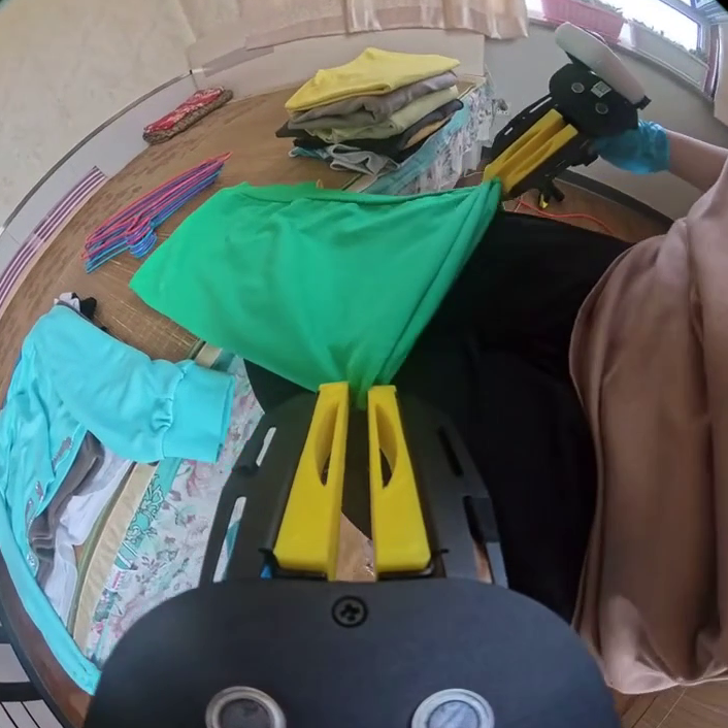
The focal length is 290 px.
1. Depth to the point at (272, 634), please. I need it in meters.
around 0.04 m
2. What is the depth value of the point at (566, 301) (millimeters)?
around 220 mm
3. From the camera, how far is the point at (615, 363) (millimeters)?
around 158 mm
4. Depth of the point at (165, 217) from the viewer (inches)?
around 23 in
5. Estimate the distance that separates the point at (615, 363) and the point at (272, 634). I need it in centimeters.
around 23 cm
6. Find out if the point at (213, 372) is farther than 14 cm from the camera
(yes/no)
yes
